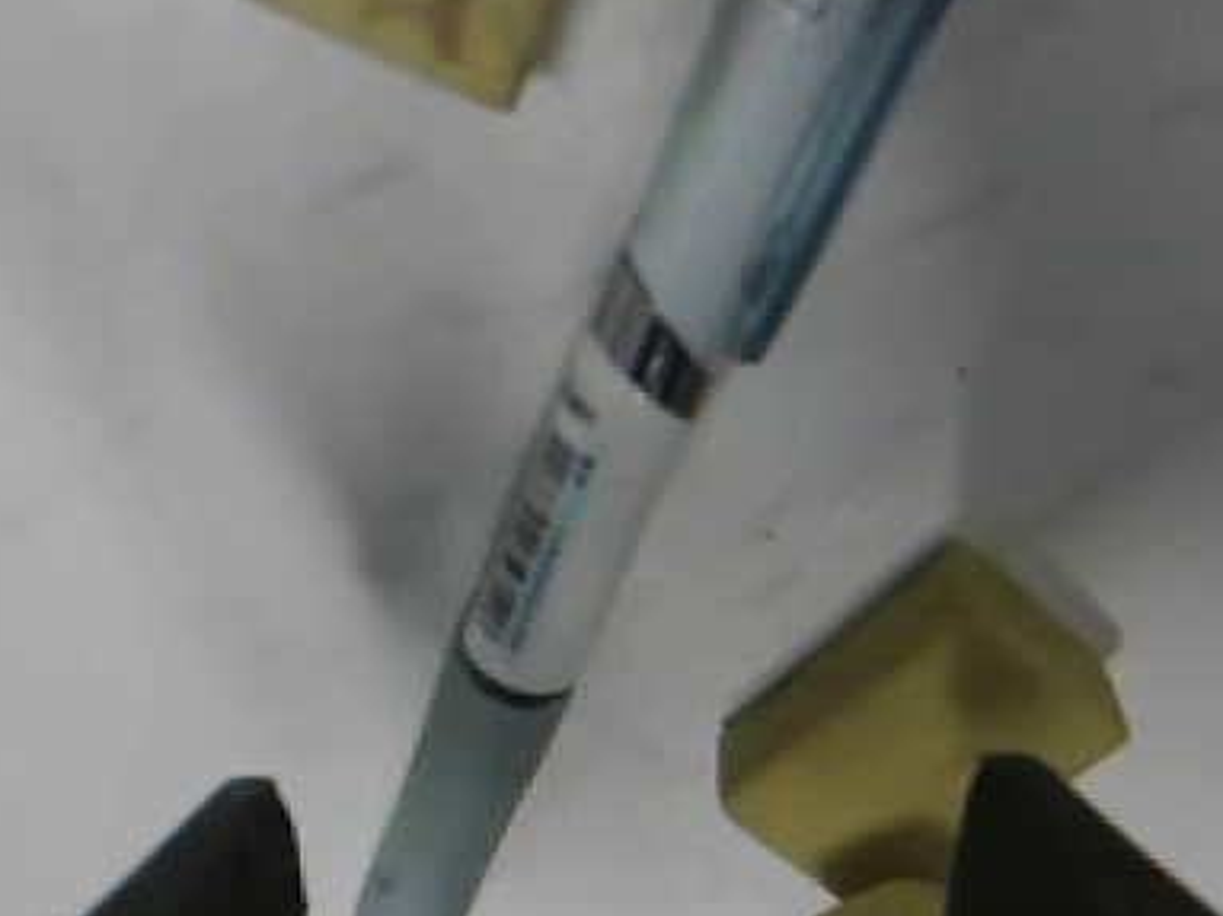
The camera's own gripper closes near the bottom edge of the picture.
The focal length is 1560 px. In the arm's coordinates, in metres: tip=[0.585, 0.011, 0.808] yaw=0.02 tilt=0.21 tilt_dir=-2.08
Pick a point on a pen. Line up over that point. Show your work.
Pen: at (640, 435)
Spot straight below the gripper: (663, 610)
Error right in the image ≈ -0.002 m
Error up in the image ≈ 0.021 m
Image right, in the arm's axes = (cos(yaw), sin(yaw)) = (cos(0.02), sin(0.02)) = (1.000, 0.020)
Image up, in the arm's axes = (-sin(yaw), cos(yaw)) = (-0.020, 1.000)
Move = error right × image right + error up × image up = -0.002 × (1.000, 0.020) + 0.021 × (-0.020, 1.000) = (-0.002, 0.021) m
New position = tip + move = (0.585, 0.011) + (-0.002, 0.021) = (0.583, 0.032) m
Distance to move = √((-0.002)² + 0.021²) = 0.021 m
Lined up before the move (within 0.02 m)? 0.021 ≥ 0.02, so no
